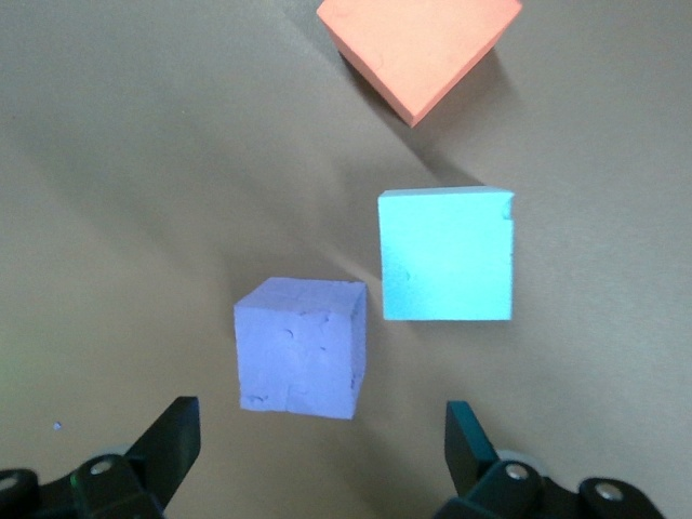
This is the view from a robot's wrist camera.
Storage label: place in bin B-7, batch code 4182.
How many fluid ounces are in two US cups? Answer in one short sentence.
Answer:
Two US cups hold 16 fluid ounces.
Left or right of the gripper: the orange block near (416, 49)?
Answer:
right
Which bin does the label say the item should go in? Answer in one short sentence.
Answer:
The item should go in bin B-7.
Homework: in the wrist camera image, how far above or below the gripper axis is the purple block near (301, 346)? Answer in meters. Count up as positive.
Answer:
0.016
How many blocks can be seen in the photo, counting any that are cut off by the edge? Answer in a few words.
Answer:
Three blocks
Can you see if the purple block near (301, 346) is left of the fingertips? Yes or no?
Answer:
yes
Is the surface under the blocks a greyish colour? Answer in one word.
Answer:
Yes
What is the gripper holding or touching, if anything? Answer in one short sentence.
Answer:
The gripper isn't holding or touching any object.
